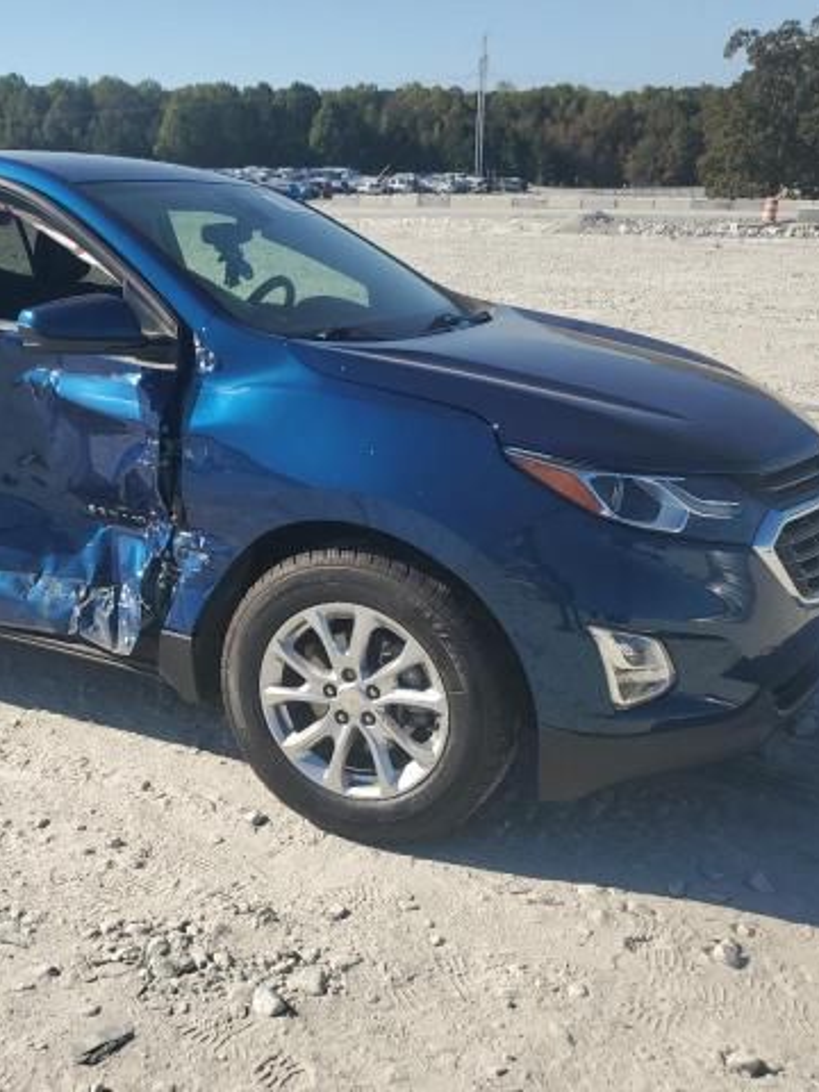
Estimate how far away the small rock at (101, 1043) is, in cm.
295.5
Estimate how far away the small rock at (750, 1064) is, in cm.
286.3
